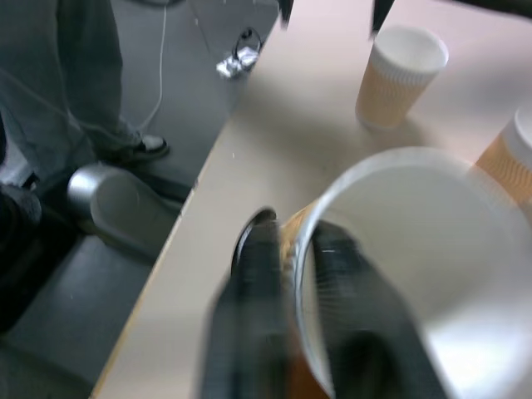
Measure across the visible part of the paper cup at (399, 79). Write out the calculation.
Actual size ≈ 6.1 cm
Endpoints: (370, 56), (419, 95)
Size in the image = √((419 − 370)² + (95 − 56)²) = 63 px
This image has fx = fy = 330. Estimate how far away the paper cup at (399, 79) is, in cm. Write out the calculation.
Distance = focal length × actual size / size in the image = 330 × 6.1 / 63 = 32.0 cm
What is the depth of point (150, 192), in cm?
48.1
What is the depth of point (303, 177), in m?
0.314
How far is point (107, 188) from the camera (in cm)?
39.8
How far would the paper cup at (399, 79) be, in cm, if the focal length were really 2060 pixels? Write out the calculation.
Distance = focal length × actual size / size in the image = 2060 × 6.1 / 63 = 199.5 cm
